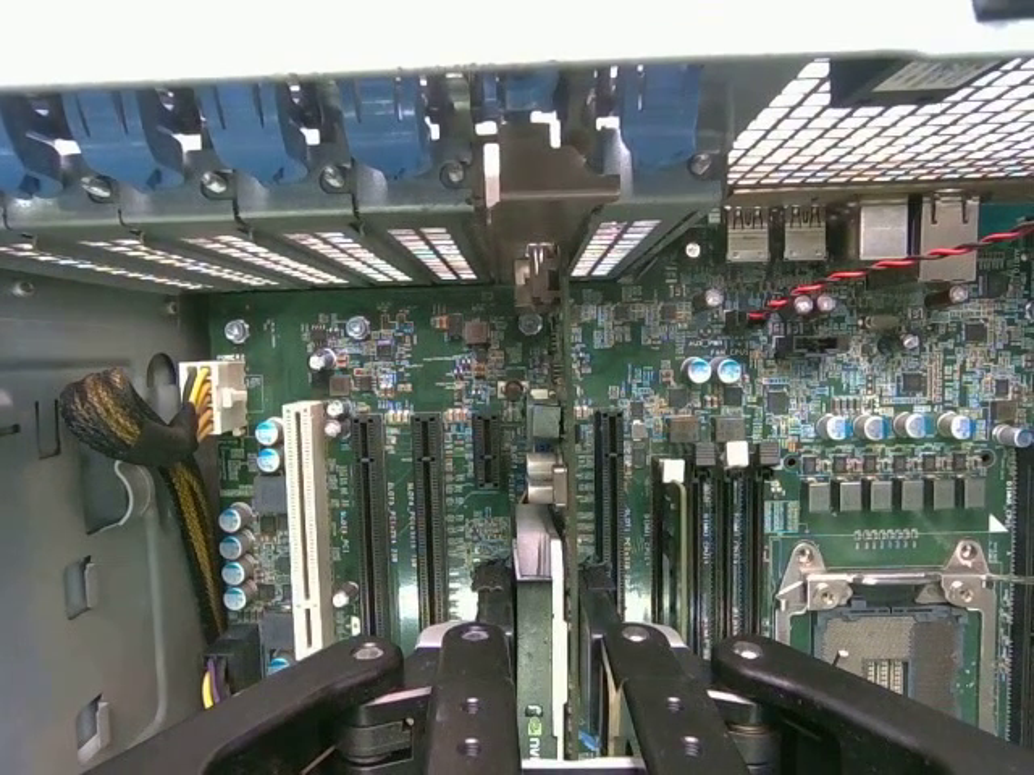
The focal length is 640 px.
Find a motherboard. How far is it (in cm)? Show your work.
Pixel: (795, 475)
Opposite edges: (247, 433), (1016, 491)
Size in the image = √((1016 − 247)² + (491 − 433)²) = 771 px
Real size ≈ 26.5 cm
Distance = focal length × real size ÷ size in the image = 640 × 26.5 ÷ 771 = 22.0 cm
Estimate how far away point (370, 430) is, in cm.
21.5
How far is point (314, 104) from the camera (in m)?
0.101
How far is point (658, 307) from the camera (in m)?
0.215
